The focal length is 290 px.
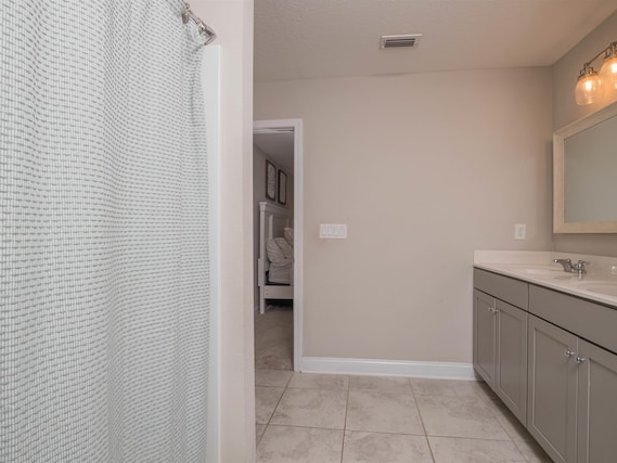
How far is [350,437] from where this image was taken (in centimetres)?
156

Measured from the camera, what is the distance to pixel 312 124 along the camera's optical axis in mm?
2351

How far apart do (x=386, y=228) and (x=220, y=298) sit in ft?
5.04

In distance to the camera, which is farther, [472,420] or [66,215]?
[472,420]

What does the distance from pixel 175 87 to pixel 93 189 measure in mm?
491

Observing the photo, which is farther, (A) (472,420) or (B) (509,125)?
(B) (509,125)

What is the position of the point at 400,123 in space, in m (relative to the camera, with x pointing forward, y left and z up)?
(2.28, -0.72, 0.85)

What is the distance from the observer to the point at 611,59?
1528 mm

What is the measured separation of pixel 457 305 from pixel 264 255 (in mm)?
2537

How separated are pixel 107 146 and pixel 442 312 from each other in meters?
2.32

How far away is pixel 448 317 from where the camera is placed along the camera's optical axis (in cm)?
223

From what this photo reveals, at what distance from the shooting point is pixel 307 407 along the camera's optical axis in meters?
1.85

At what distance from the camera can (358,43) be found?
1925 mm

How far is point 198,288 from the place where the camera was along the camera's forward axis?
1.03 meters

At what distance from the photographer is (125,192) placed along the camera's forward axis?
2.49 ft

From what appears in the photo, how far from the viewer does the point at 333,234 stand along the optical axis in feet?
7.61

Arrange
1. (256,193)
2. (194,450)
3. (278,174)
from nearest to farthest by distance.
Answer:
(194,450) → (256,193) → (278,174)

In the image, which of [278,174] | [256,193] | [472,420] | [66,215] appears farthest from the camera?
[278,174]

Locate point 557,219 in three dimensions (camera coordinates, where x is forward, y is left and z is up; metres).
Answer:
(2.00, -1.72, 0.08)

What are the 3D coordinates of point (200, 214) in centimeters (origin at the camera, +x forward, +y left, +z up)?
(104, 38, 6)

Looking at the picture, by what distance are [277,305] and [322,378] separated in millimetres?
2352

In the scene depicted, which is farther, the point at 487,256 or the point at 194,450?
the point at 487,256

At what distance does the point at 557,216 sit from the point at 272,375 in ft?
7.74
